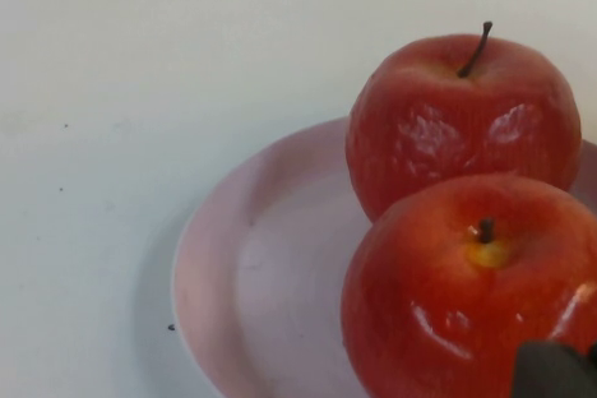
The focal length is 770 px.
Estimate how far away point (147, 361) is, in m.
0.277
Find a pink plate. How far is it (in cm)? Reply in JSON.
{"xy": [265, 246], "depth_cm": 31.0}
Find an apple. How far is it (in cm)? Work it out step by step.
Pixel: (484, 263)
Endpoints: (370, 395), (592, 213)
Size in pixels = sqrt((592 - 370)^2 + (395 - 213)^2) = 287 px
True size ≈ 7.8 cm
Depth = focal length * true size / size in pixels = 770 * 7.8 / 287 = 20.9 cm
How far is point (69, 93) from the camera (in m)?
0.418
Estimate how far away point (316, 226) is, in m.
0.317
